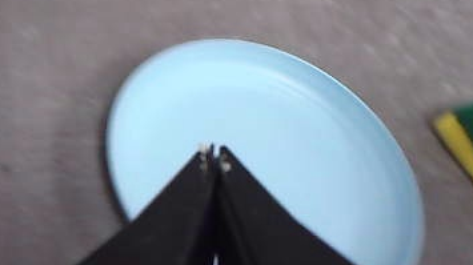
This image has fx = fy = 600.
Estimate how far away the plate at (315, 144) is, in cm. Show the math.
True span ~ 20.2 cm
Edges: (110, 110), (416, 185)
Span in pixels = sqrt((416 - 110)**2 + (185 - 110)**2) = 315 px
Distance = focal length * true span / span in pixels = 600 * 20.2 / 315 = 38.5 cm
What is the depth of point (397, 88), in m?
0.513
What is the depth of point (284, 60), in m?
0.449
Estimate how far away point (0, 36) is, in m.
0.402
